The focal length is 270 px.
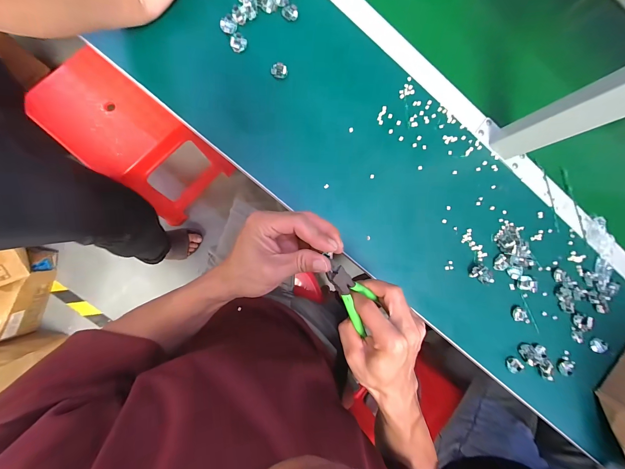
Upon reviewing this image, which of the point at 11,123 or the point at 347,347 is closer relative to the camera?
the point at 347,347

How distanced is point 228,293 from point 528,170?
1.723 feet

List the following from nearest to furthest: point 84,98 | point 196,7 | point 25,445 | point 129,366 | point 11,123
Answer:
point 25,445
point 129,366
point 196,7
point 11,123
point 84,98

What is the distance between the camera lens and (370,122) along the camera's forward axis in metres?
0.433

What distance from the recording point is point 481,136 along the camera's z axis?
462mm

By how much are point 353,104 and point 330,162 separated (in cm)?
9.6

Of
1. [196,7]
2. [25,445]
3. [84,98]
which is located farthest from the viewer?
[84,98]

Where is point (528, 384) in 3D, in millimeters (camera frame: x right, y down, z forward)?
(357, 248, 449)

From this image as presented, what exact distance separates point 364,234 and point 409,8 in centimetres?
150.1

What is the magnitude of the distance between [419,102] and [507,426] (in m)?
0.706

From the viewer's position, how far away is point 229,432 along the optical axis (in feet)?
0.682

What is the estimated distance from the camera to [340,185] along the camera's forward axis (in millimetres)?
447

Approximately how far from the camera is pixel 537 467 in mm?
577

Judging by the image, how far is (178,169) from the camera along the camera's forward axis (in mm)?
951

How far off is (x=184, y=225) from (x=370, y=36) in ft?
2.816

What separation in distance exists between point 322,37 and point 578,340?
0.670 m

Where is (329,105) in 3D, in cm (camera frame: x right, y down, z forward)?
(2.6, -20.0, 42.3)

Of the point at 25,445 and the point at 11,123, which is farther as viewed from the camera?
the point at 11,123

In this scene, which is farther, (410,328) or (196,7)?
(196,7)

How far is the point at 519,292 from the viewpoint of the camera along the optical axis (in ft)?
1.511

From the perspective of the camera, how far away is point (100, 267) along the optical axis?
97.6 centimetres

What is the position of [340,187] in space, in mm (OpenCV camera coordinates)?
(47, -78, 447)

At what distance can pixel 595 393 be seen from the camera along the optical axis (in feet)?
1.541
